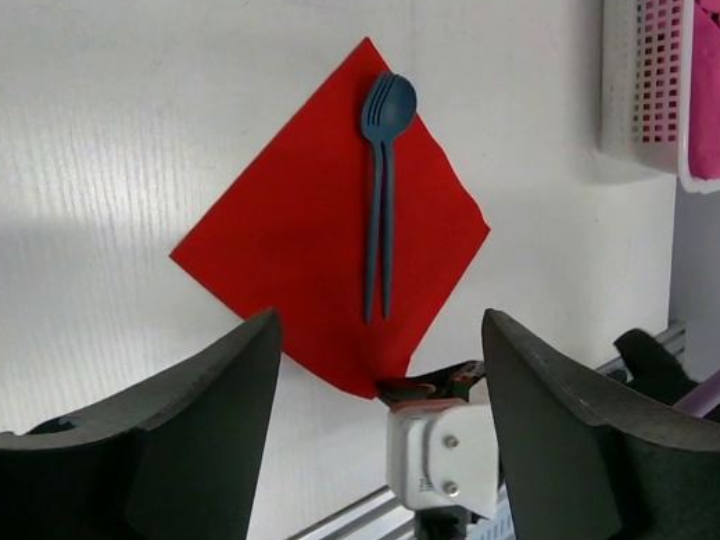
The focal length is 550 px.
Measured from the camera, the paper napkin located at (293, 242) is 0.356 m away.
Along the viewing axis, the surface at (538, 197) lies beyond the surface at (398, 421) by 0.284 m.
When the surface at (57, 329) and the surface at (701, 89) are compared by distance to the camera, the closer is the surface at (57, 329).
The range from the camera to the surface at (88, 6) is 0.266 m.
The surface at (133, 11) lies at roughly 0.278 m from the camera.
